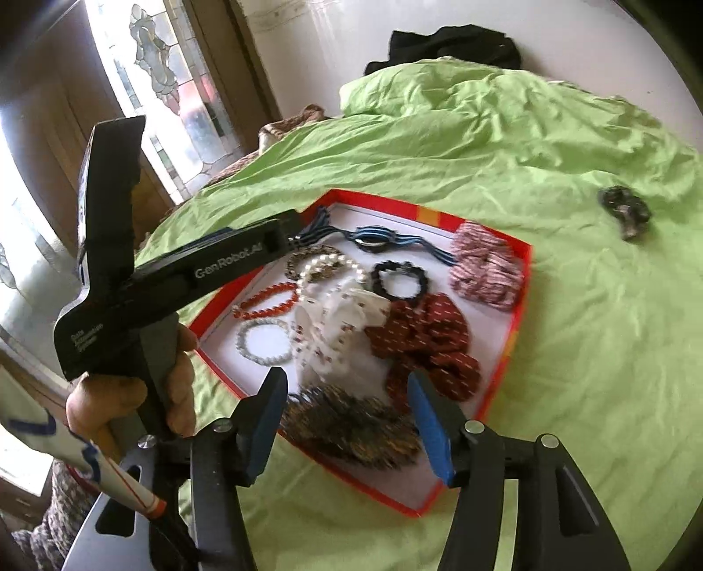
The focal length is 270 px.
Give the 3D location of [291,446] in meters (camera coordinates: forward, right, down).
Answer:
(0.183, -0.042, 0.111)

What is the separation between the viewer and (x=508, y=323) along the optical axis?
0.21m

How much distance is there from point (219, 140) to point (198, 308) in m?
0.92

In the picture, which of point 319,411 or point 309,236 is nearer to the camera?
point 319,411

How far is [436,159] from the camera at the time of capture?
413 mm

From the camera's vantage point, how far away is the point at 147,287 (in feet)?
0.29

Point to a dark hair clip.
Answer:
[626, 211]

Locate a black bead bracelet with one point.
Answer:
(400, 279)

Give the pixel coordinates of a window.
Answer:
(167, 88)

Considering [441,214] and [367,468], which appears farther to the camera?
[441,214]

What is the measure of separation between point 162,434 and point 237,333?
0.15m

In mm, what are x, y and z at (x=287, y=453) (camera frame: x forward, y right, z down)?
(181, -46, 115)

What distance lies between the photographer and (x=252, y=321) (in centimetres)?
26.3

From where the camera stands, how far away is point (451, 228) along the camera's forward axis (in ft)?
0.93

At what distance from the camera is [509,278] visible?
0.668 ft

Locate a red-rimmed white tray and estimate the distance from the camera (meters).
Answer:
[521,281], 0.205 meters

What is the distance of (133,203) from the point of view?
2.220ft

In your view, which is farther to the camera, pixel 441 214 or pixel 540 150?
pixel 540 150

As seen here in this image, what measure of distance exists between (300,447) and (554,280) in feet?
0.94

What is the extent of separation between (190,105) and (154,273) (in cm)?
105.3

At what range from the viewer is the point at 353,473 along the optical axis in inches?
6.37
